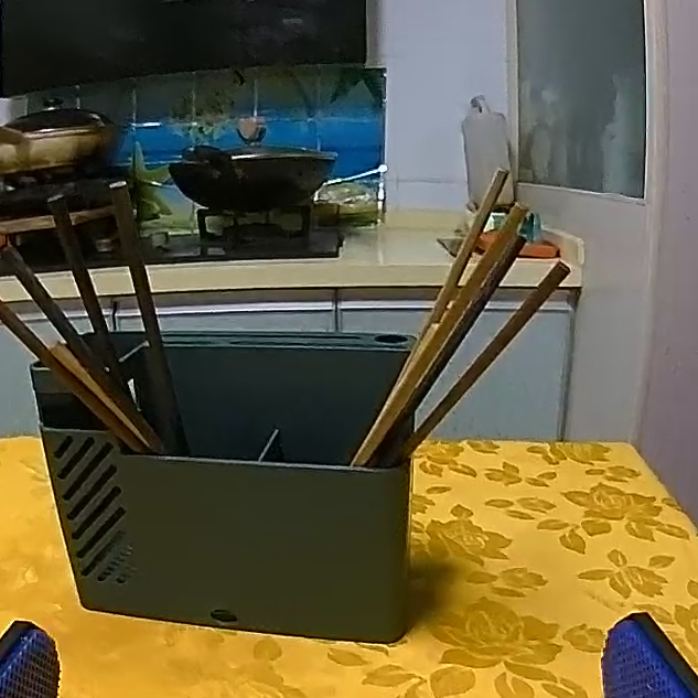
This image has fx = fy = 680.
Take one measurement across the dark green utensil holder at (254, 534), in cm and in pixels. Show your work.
True size ≈ 17.5 cm
Edges: (221, 627), (222, 334)
Size in pixels = √((222 − 221)² + (627 − 334)²) = 293 px
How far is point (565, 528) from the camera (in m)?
0.492
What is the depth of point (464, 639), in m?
0.382
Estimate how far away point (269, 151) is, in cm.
112.6
